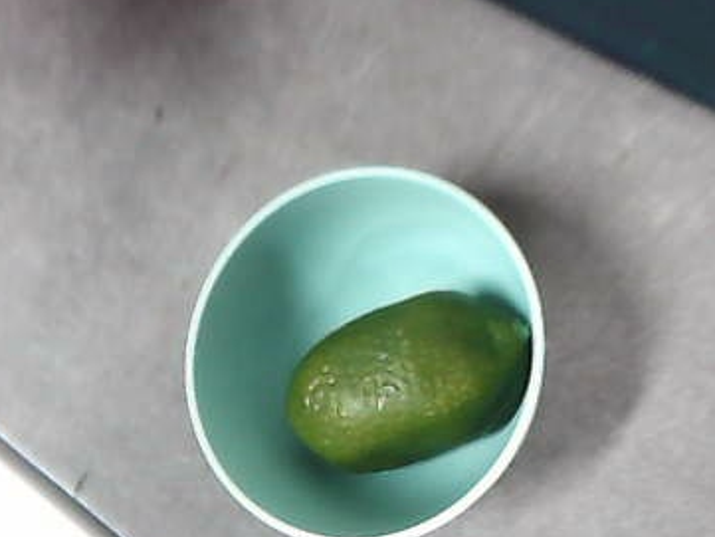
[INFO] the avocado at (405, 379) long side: 0.083 meters.
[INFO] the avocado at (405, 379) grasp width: 0.049 meters.
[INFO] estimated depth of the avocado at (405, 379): 0.269 meters.
